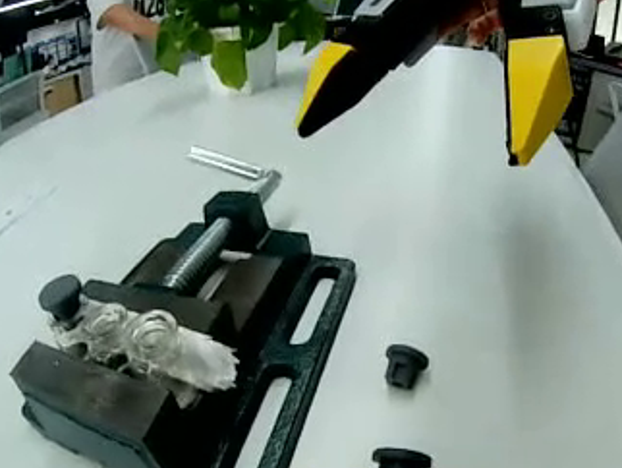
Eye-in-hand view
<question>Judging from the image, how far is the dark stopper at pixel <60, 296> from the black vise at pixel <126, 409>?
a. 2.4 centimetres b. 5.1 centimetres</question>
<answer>b</answer>
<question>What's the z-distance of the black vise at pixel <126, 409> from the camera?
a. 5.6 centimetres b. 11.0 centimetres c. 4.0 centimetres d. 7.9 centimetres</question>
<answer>b</answer>
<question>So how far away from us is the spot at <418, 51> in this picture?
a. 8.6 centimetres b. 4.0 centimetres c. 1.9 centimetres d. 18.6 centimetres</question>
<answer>d</answer>
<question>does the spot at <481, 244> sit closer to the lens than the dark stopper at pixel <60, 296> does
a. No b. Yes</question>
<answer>a</answer>
